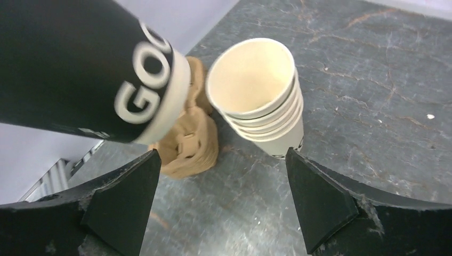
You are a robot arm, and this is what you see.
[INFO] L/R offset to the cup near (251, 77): Right: 0.031 m
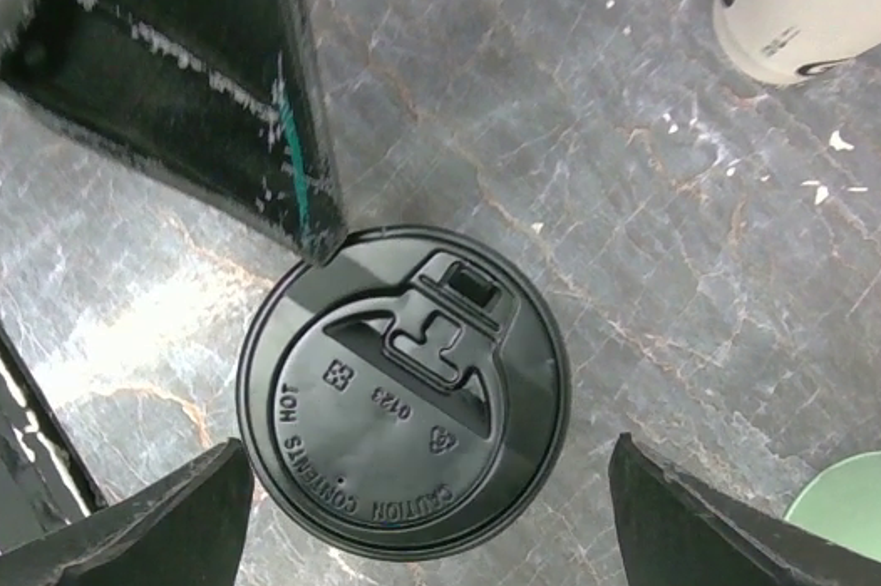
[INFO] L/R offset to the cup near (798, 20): Right: 0.135 m
